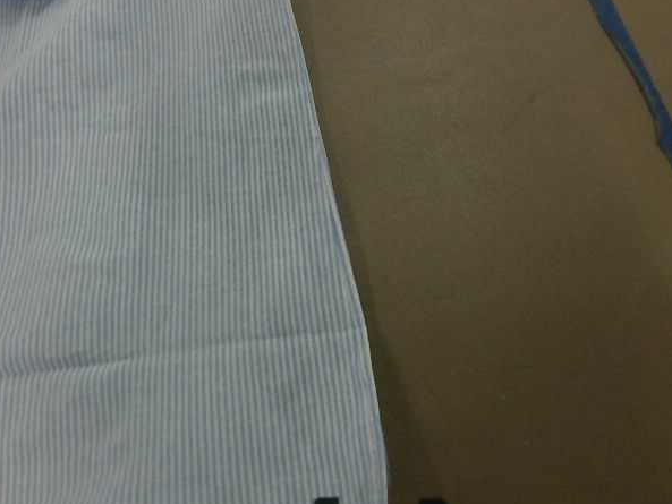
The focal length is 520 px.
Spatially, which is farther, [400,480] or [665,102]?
[665,102]

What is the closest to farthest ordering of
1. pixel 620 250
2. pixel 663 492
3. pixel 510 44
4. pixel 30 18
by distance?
pixel 663 492, pixel 620 250, pixel 510 44, pixel 30 18

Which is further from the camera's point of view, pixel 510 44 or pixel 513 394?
pixel 510 44

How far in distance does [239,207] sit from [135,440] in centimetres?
9.5

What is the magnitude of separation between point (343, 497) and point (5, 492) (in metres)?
0.118

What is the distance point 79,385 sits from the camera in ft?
0.632

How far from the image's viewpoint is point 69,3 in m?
0.271

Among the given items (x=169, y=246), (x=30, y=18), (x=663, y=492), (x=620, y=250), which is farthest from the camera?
(x=30, y=18)

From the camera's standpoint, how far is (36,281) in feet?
0.692

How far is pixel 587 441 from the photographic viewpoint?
169 mm

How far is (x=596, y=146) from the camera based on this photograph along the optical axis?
0.688ft

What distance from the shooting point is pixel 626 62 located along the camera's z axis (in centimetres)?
22.4

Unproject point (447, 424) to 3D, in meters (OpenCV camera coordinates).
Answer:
(0.037, 0.058, 0.176)

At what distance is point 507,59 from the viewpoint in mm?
232

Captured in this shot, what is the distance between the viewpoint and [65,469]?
0.602 feet

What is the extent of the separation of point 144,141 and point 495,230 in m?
0.157

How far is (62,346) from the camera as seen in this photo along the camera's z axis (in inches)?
7.85

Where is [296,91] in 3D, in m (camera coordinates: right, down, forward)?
(-0.018, -0.073, 0.237)

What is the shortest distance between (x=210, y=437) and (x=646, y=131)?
204mm

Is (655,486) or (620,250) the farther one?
(620,250)

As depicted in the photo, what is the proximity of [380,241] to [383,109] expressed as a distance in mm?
64

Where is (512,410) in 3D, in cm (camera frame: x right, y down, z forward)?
(5.9, 5.3, 17.5)

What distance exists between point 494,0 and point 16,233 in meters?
0.240
